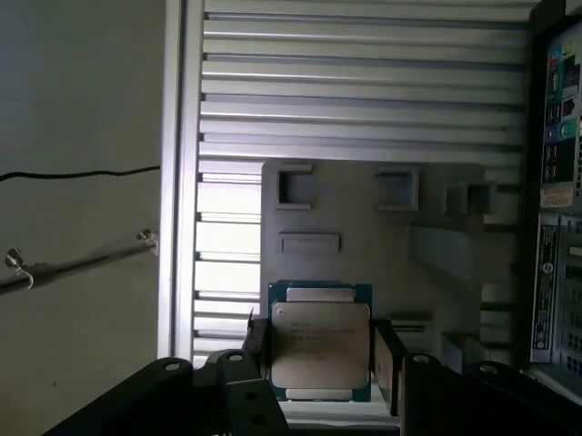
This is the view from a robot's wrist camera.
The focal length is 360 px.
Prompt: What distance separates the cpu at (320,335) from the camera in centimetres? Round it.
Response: 16 cm

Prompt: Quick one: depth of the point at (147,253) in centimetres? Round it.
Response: 120 cm

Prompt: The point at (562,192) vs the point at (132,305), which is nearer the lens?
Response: the point at (562,192)

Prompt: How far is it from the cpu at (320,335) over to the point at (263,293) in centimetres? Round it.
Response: 20 cm

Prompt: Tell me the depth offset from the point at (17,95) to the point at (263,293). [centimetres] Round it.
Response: -83 cm

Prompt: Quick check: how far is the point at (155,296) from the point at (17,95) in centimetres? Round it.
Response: 81 cm

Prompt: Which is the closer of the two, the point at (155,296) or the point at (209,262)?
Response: the point at (209,262)

